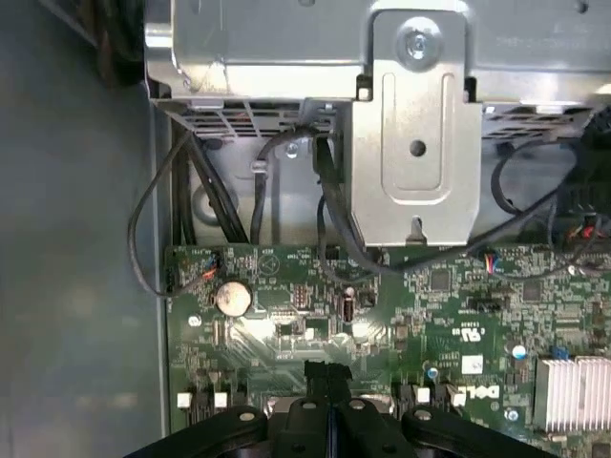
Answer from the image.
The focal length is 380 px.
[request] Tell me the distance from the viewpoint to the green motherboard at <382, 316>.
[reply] 229 millimeters
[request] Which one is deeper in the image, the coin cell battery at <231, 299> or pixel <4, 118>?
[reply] the coin cell battery at <231, 299>
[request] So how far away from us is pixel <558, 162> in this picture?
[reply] 241 millimeters
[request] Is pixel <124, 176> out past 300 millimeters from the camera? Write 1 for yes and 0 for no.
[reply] 0
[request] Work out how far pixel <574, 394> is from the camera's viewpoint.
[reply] 231 millimeters
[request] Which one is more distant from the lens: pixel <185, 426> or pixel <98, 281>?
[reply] pixel <185, 426>
